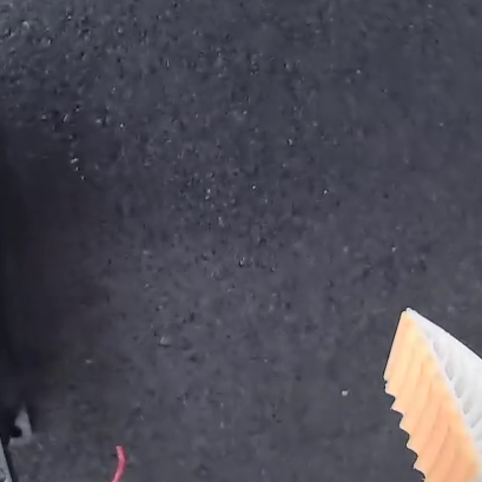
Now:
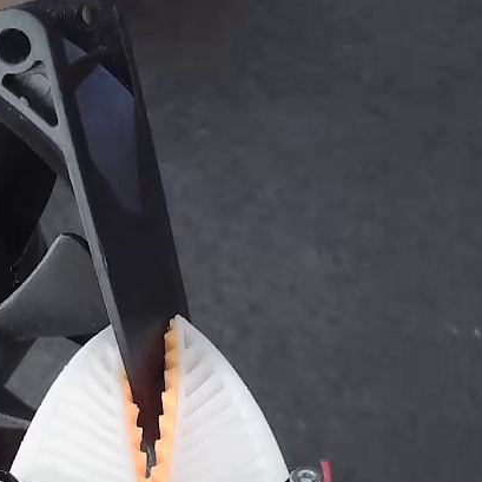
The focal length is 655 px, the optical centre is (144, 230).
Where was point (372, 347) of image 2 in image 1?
out of view
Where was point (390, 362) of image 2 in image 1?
out of view
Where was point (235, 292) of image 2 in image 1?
out of view
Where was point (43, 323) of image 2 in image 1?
moved
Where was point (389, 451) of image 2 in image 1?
out of view
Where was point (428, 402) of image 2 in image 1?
out of view
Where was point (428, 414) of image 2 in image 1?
out of view
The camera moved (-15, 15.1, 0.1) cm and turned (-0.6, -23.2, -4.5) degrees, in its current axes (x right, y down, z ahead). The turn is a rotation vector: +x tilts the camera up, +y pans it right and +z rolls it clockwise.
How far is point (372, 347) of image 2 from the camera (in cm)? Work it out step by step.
In image 1: out of view, so can't triangulate
Depth ≈ 24.8 cm
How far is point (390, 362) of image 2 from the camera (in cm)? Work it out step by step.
In image 1: out of view, so can't triangulate
Depth ≈ 24.7 cm
